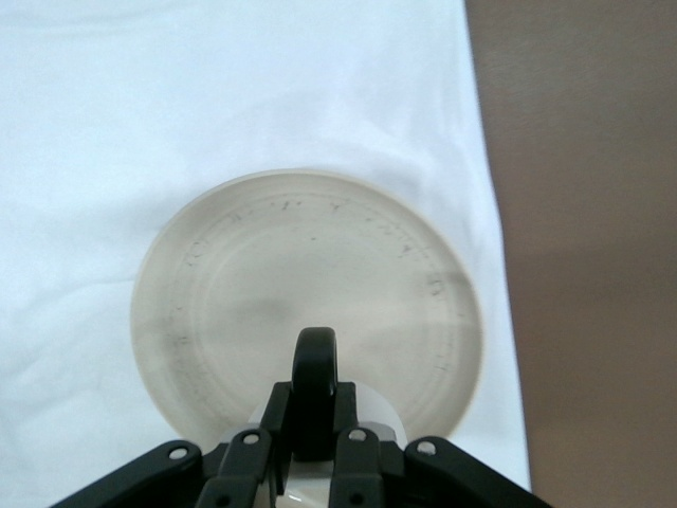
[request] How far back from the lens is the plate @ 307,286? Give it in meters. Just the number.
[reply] 0.271
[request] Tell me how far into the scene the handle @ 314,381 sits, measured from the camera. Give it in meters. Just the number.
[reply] 0.153
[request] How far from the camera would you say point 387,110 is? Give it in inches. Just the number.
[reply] 9.5
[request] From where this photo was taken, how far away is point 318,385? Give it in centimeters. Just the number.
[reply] 15.2
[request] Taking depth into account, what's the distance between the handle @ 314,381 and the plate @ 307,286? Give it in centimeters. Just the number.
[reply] 12.1
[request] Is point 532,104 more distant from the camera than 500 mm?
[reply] no
